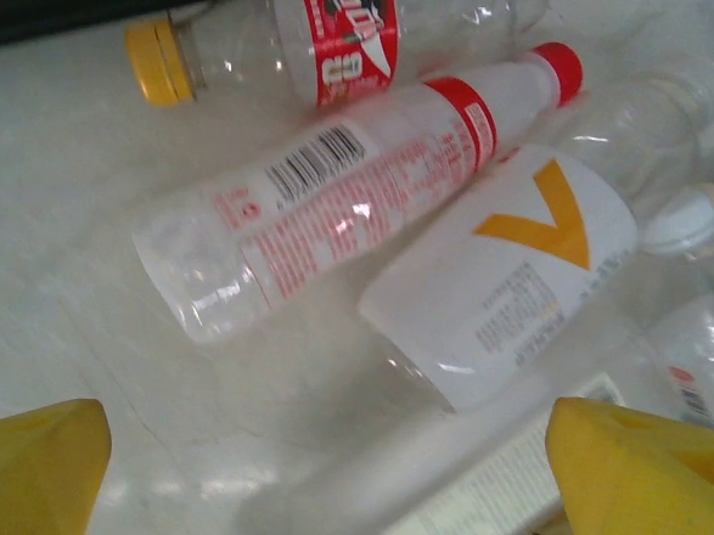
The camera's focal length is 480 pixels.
What's the along-axis gap between the gripper tips and the white-labelled bottle seen at (507, 272) in cm? Round it.
Answer:
8
Q: how far are the fingertips from the red-capped bottle seen at (343, 189) in cm? Round it.
Answer:
9
How far do the fingertips need to slide left or right to match up with the white-labelled bottle seen at (507, 272) in cm? Round it. Positive means right.
Answer:
+7
wrist view, how much up or down to line the jaws with the yellow-capped bottle seen at (331, 13) in cm? Round it. Use signs: + is down.
Answer:
-7
In the direction the gripper is pointing, how far off is the yellow-capped bottle seen at (331, 13) in cm? Round it.
Answer:
11
